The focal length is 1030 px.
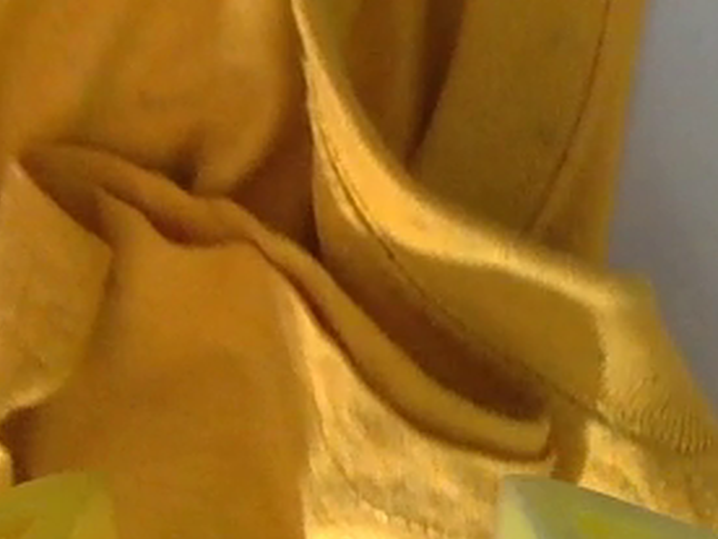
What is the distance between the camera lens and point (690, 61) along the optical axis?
0.485ft

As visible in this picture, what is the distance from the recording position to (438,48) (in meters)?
0.151

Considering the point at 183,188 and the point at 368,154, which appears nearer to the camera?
the point at 368,154

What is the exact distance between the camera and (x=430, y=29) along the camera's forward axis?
0.492 ft

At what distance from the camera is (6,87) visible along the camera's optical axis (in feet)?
0.506

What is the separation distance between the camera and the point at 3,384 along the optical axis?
15.6 cm

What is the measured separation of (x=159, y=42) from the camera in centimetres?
15.8

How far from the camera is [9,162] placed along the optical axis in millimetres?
157

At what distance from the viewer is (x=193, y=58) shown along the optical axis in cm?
15.9

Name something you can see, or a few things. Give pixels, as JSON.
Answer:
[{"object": "shirt", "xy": [245, 394]}]

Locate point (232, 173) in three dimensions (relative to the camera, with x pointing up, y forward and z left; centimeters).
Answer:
(1.6, 16.2, 2.0)

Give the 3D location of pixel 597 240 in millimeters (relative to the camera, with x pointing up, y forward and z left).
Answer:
(5, 157, -36)

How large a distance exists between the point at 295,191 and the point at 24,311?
0.150 feet

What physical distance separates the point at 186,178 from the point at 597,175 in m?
0.064

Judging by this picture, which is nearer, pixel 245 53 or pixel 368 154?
pixel 368 154

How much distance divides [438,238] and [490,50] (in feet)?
0.110

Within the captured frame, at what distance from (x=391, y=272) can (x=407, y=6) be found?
0.039 m
